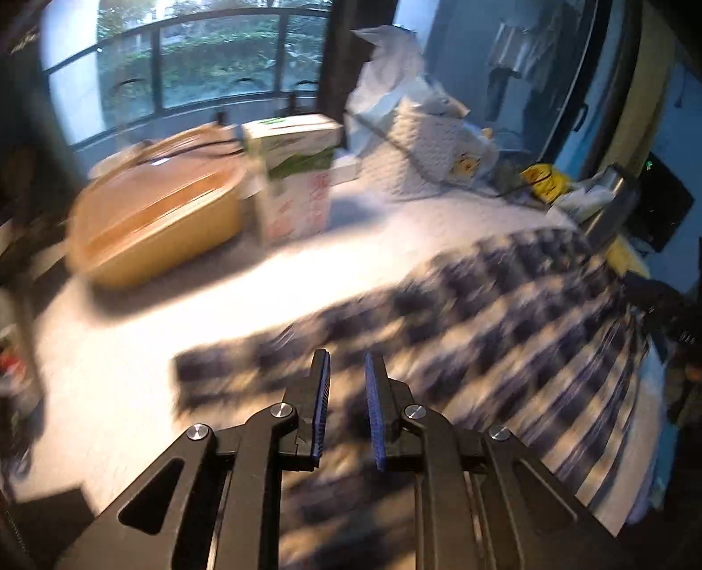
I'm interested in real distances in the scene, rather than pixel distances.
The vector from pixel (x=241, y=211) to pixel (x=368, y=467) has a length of 197 mm.
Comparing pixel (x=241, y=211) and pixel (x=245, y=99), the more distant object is pixel (x=245, y=99).
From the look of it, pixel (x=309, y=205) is 217 mm from the camera.
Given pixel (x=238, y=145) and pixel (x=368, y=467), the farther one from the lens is pixel (x=238, y=145).
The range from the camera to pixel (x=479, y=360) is 168 mm.
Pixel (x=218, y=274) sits 202 mm from the camera.
